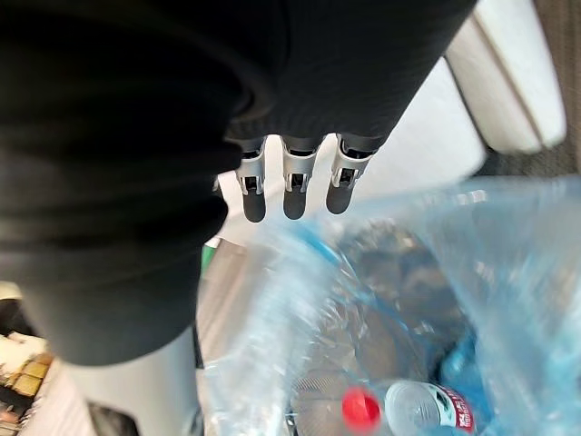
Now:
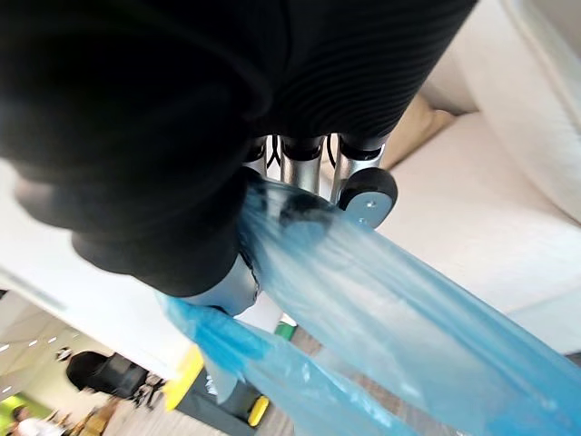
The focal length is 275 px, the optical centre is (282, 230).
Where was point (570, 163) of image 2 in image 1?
out of view
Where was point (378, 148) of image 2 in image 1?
on the gripper
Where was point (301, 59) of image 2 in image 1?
on the gripper
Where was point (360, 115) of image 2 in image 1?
on the gripper
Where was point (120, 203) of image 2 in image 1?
on the gripper
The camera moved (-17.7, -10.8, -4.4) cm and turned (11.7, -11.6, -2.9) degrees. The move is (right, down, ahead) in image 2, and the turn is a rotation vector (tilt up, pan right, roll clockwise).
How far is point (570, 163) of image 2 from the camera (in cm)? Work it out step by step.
In image 1: out of view, so can't triangulate
Depth ≈ 24.7 cm
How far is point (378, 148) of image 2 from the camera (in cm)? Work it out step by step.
In image 1: it moves with the camera, so can't triangulate
Depth ≈ 9.2 cm
